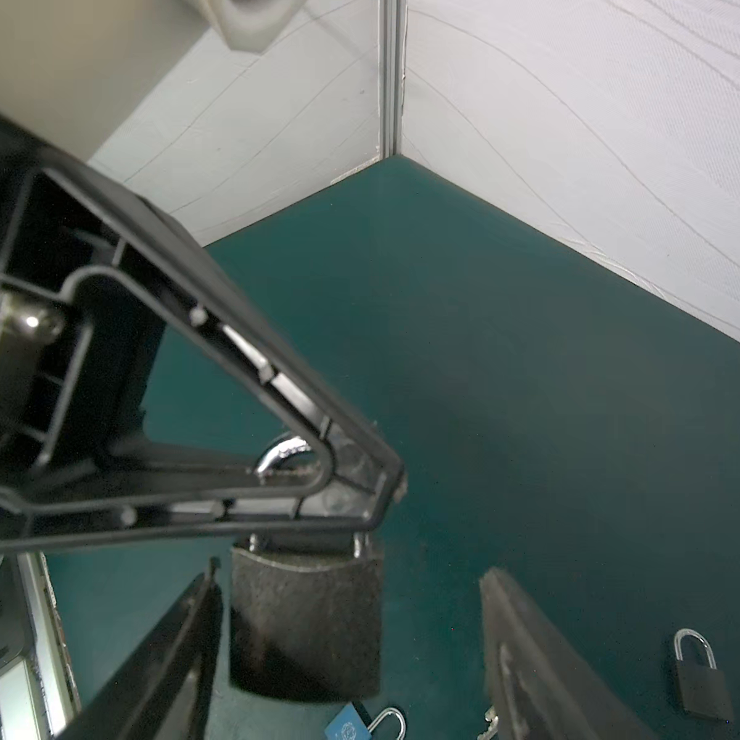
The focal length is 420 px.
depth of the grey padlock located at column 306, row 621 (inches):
3
